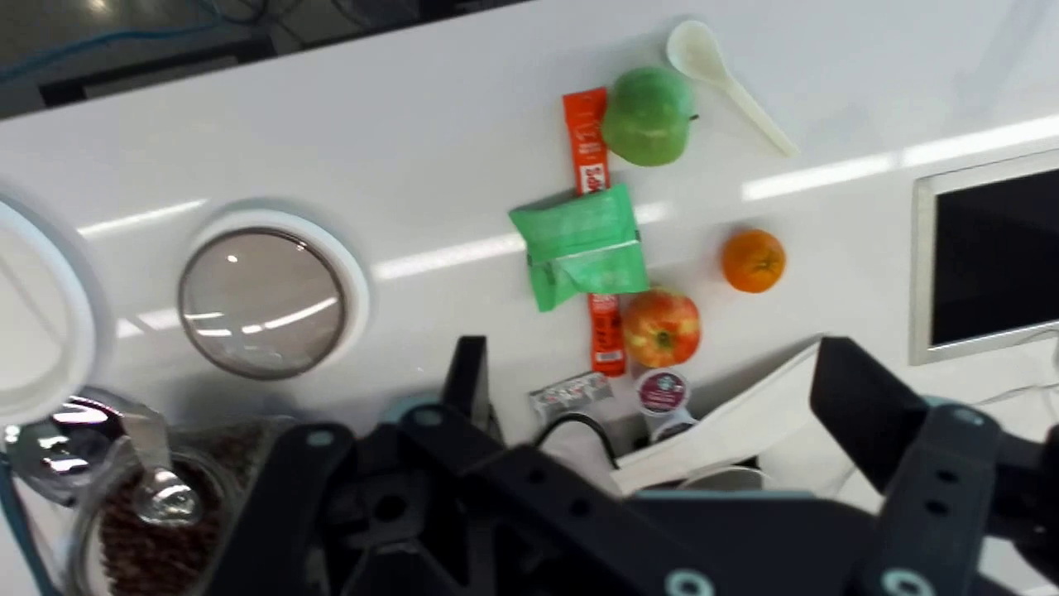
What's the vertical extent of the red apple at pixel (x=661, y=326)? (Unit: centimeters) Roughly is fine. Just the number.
6
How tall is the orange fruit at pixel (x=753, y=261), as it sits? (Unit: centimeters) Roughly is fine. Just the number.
4
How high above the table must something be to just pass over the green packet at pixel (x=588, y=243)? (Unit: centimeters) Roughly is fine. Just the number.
3
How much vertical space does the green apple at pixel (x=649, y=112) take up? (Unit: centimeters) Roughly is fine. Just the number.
6
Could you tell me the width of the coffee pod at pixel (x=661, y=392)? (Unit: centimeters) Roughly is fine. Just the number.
5
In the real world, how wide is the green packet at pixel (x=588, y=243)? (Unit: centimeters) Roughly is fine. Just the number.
9
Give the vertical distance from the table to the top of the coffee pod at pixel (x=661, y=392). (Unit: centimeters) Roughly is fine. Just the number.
5
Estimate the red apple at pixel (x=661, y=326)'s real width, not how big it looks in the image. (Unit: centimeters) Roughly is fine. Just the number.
6
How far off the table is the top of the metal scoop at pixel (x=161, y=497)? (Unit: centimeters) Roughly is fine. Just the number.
12
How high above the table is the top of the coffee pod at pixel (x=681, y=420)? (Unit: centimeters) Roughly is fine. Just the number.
5
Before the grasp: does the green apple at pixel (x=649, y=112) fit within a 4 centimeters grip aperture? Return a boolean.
false
